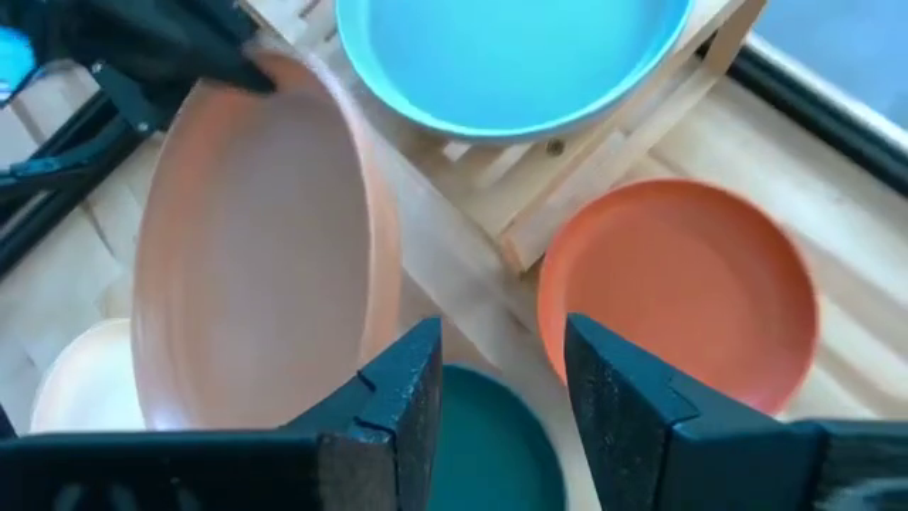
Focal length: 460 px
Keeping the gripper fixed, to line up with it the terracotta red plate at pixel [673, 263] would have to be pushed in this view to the left.
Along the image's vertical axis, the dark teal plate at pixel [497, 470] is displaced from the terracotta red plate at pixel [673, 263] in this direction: down.
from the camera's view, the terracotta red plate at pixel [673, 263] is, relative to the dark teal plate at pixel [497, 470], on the right.
